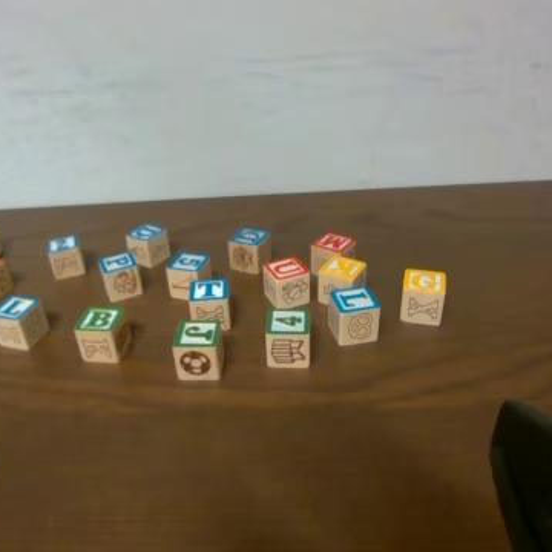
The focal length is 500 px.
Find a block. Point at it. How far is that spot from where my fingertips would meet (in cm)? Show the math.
Where the fingertips would meet: pixel (228, 456), depth ≈ 9.5 cm
Block: pixel (198, 350), depth ≈ 33.5 cm
Forward = object depth - fingertip depth = 33.5 - 9.5 = 24.0 cm
Right of the fingertips ≈ -2.1 cm
Down from the fingertips ≈ 1.7 cm
Distance = √(forward² + right² + down²) = √(24.0² + (-2.1)² + 1.7²) = 24.2 cm
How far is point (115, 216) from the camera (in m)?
0.598
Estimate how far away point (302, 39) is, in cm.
53.0
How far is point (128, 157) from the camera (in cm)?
60.7
